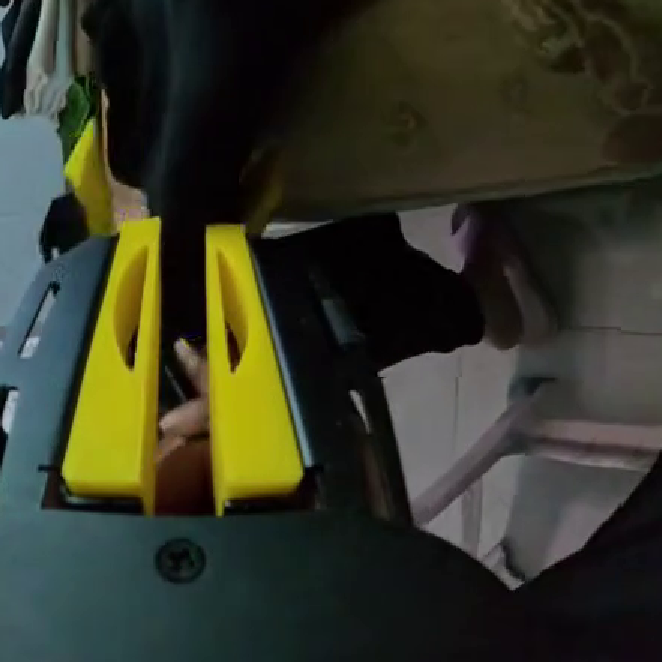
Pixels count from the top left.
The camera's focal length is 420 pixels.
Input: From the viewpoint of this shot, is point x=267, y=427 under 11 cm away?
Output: Yes
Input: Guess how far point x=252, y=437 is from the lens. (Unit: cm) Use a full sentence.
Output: Point x=252, y=437 appears at a camera distance of 7.1 cm.
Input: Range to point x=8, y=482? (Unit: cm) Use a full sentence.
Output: Point x=8, y=482 appears at a camera distance of 5.1 cm.
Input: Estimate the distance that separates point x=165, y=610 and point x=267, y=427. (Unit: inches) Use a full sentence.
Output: The straight-line distance between point x=165, y=610 and point x=267, y=427 is 1.4 in.
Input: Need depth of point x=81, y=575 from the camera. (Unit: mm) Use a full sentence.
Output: Point x=81, y=575 has a depth from the camera of 44 mm.
